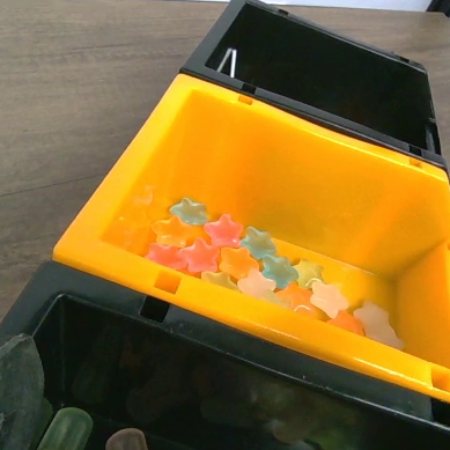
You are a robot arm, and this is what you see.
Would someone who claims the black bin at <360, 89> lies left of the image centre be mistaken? yes
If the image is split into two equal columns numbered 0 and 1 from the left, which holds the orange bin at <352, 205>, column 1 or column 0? column 1
